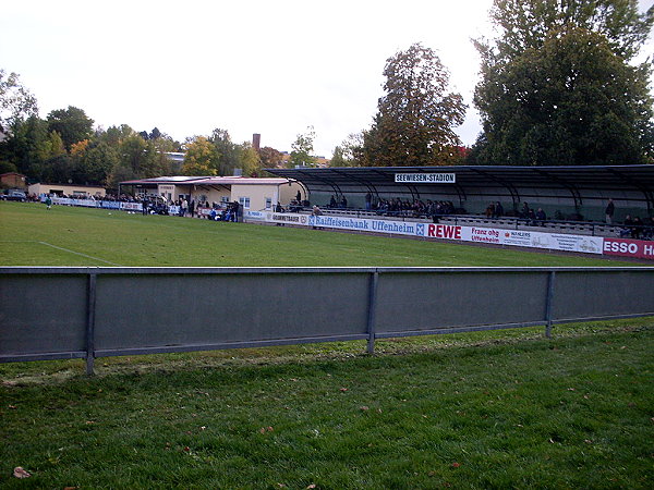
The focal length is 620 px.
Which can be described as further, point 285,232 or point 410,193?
point 410,193

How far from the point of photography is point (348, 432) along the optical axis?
5.06 m

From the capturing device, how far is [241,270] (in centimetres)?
687

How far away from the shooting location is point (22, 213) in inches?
1652

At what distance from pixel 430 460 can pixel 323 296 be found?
3181 millimetres

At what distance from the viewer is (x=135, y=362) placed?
725 cm

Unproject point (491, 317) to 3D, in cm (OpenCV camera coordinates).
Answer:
(236, 104, 889)

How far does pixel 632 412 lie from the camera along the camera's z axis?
5.89 meters

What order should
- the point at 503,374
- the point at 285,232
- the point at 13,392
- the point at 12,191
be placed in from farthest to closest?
the point at 12,191
the point at 285,232
the point at 503,374
the point at 13,392

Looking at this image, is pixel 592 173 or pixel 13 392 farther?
pixel 592 173

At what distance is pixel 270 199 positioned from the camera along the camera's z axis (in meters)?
57.8

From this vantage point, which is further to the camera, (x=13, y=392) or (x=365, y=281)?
(x=365, y=281)

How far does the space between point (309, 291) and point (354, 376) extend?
3.75ft

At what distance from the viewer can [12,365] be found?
6961mm

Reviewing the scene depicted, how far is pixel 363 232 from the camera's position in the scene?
4072cm

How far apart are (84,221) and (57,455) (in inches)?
1397

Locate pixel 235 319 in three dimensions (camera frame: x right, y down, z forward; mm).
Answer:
(-1021, 838, 6938)

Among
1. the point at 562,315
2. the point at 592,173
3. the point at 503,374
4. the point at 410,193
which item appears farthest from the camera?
the point at 410,193

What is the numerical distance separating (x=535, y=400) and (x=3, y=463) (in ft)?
15.5

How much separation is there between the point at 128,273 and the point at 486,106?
4590 cm

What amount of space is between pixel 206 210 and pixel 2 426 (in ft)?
176

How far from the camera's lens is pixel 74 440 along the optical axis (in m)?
4.63

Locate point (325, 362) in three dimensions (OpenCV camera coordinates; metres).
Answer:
(-0.02, 1.43, 7.57)
